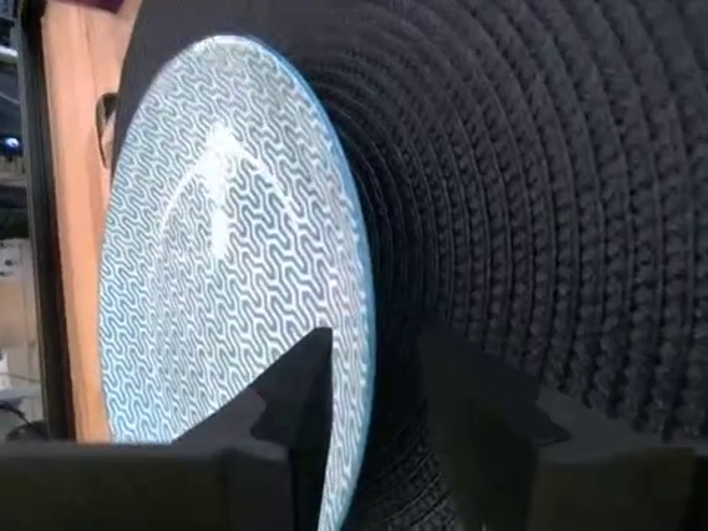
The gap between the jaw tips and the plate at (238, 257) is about 9.9 cm.
